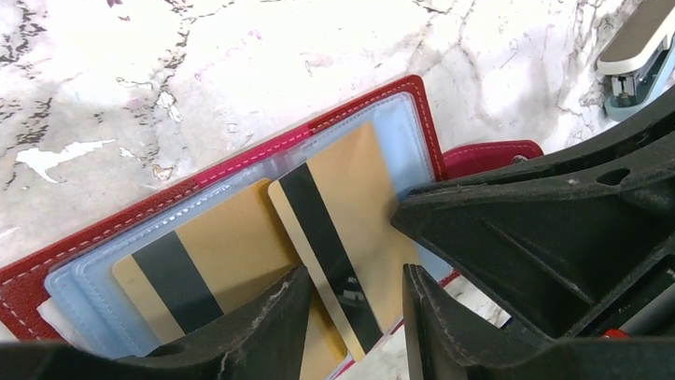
| the stapler at pixel x=645, y=40 horizontal side vs hand | right |
| fingertip distance (the open card holder at pixel x=370, y=101) (m) | 0.07 |
| the stapler at pixel x=645, y=40 forward separation from fingertips along the gripper's pointing direction (m) | 0.18 |
